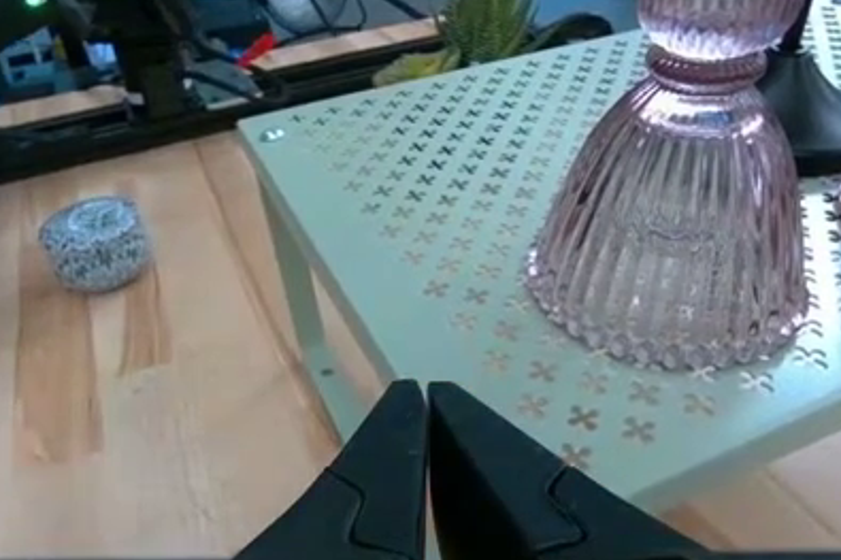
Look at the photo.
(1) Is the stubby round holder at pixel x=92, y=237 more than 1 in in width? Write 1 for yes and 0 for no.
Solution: 1
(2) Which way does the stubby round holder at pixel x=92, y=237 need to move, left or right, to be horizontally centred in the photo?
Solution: right
